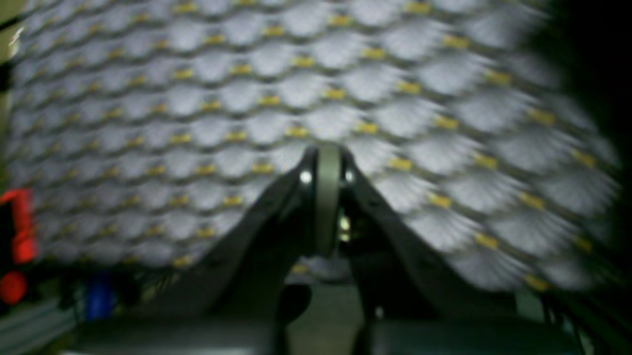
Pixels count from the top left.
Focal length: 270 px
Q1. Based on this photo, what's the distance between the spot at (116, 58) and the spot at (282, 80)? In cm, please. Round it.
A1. The segment joining the spot at (116, 58) and the spot at (282, 80) has a length of 12 centimetres.

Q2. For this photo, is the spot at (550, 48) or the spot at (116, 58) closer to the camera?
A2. Between the spot at (550, 48) and the spot at (116, 58), the lens is nearest to the spot at (550, 48).

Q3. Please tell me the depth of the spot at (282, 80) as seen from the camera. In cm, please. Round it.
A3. The spot at (282, 80) has a depth from the camera of 15 centimetres.

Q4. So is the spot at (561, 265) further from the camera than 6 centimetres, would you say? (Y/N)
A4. Y.

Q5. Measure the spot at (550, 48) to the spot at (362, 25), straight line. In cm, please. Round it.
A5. Straight-line distance, the spot at (550, 48) to the spot at (362, 25): 9 centimetres.

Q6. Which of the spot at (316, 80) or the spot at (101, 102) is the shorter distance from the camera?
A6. When the spot at (316, 80) and the spot at (101, 102) are compared by distance to the camera, the closer is the spot at (316, 80).

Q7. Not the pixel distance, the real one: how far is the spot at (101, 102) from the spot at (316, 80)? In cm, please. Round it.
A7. The spot at (316, 80) lies at a distance from the spot at (101, 102) of about 15 centimetres.

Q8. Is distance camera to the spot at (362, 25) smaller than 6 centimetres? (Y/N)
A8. N.

